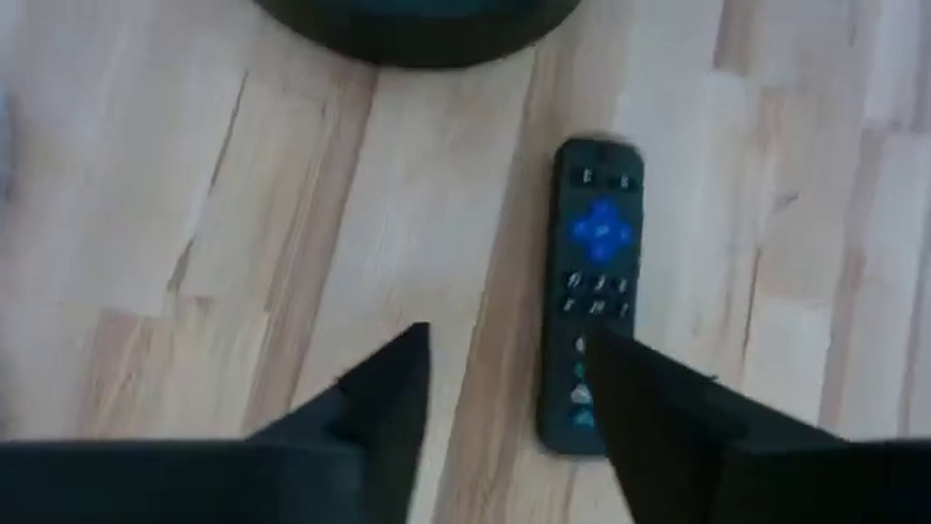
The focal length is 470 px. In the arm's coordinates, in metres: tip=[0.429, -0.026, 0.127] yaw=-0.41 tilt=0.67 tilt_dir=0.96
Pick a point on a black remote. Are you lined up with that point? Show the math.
Black remote: at (597, 203)
Where the gripper would land, going straight down: (450, 383)
Offset right in the image ≈ 0.065 m
Offset up in the image ≈ 0.081 m
Image right, in the arm's axes = (cos(yaw), sin(yaw)) = (cos(-0.41), sin(-0.41)) = (0.917, -0.399)
Image up, in the arm's axes = (-sin(yaw), cos(yaw)) = (0.399, 0.917)
Move = offset right × image right + offset up × image up = 0.065 × (0.917, -0.399) + 0.081 × (0.399, 0.917) = (0.092, 0.048) m
Target = tip + move = (0.429, -0.026) + (0.092, 0.048) = (0.521, 0.022) m
Distance to move = √(0.092² + 0.048²) = 0.104 m
Lined up (within 0.02 m)? 0.104 ≥ 0.02, so no
